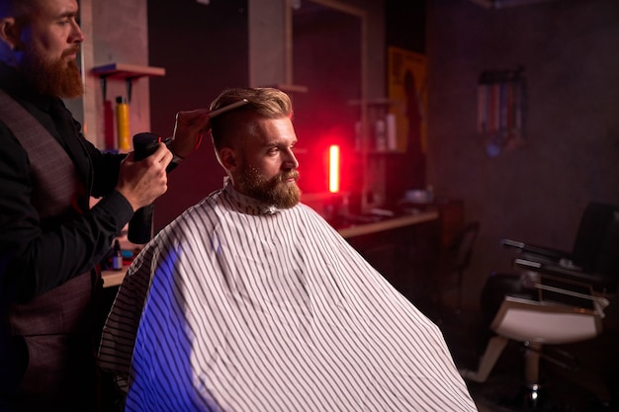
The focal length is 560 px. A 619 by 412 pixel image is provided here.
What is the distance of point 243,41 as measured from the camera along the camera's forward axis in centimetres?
321

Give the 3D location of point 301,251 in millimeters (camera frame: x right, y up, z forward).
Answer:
(-26, -138, 1692)

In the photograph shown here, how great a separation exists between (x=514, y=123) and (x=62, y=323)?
409cm

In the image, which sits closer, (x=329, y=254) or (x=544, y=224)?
(x=329, y=254)

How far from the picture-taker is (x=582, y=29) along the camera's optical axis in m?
4.19

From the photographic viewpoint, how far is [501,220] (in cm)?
470

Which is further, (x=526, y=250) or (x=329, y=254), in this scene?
(x=526, y=250)

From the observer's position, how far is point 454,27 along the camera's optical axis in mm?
4836

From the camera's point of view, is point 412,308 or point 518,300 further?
point 518,300

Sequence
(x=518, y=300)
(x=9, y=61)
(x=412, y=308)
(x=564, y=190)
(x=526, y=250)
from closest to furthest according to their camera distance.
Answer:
(x=9, y=61) → (x=412, y=308) → (x=518, y=300) → (x=526, y=250) → (x=564, y=190)

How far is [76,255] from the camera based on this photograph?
110 centimetres

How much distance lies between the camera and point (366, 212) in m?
4.05

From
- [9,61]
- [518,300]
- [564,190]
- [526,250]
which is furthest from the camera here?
[564,190]

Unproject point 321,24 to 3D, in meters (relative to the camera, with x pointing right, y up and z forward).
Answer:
(0.09, 1.27, 3.90)

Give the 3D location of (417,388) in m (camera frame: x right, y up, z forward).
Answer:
(0.28, -0.47, 1.42)

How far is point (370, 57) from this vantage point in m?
4.34

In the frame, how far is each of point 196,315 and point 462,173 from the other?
153 inches

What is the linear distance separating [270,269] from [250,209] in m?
0.21

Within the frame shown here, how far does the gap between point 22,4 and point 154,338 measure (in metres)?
0.79

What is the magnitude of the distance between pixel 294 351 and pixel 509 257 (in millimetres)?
3686

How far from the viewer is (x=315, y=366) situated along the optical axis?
143 cm

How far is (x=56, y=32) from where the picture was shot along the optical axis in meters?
1.18

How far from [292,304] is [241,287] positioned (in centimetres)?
15
